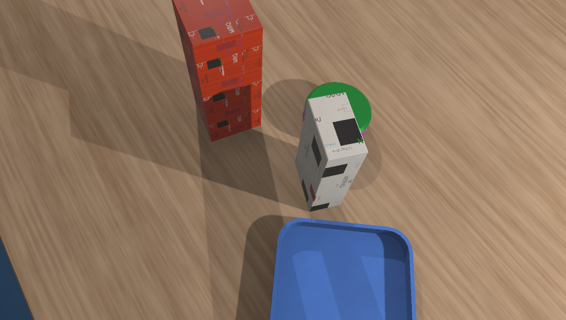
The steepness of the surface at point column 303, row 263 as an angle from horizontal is 0°.
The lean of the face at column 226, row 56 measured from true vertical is 0°.
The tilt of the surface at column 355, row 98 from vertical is 90°.
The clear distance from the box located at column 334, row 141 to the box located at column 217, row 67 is 2.7 in.
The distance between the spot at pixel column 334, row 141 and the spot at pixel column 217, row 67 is 5.3 in.
